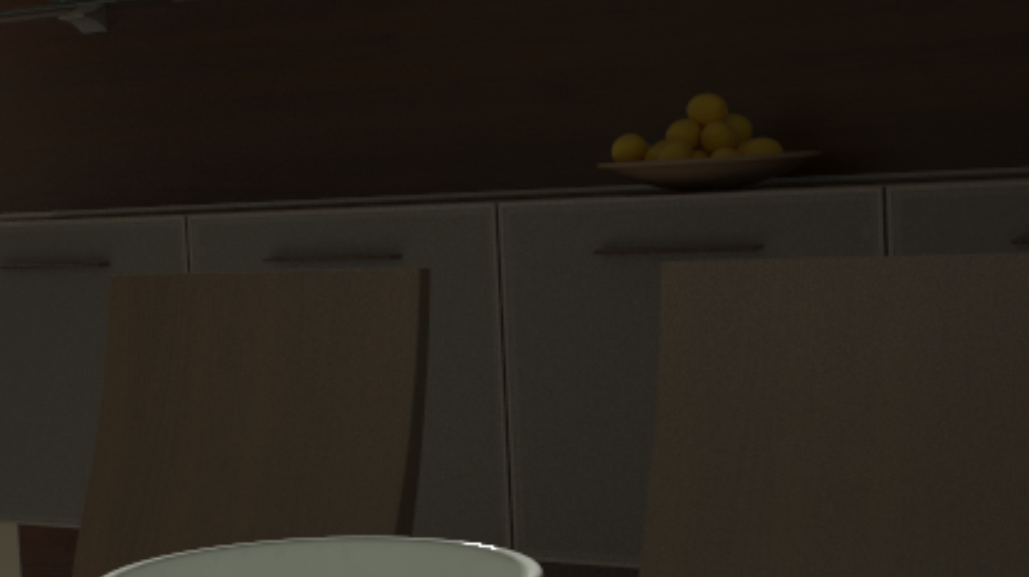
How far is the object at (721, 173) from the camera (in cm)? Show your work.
Edges: (601, 170), (818, 157)
True size ≈ 33.6 cm
Size in pixels = √((818 - 601)² + (170 - 157)²) = 217 px
Focal length ≈ 2190 px
Depth = focal length · true size / size in pixels = 2190 · 33.6 / 217 = 339.1 cm
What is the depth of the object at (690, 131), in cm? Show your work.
Edges: (610, 150), (777, 139)
True size ≈ 25.8 cm
Size in pixels = √((777 - 610)² + (150 - 139)²) = 167 px
Depth = focal length · true size / size in pixels = 2190 · 25.8 / 167 = 338.3 cm
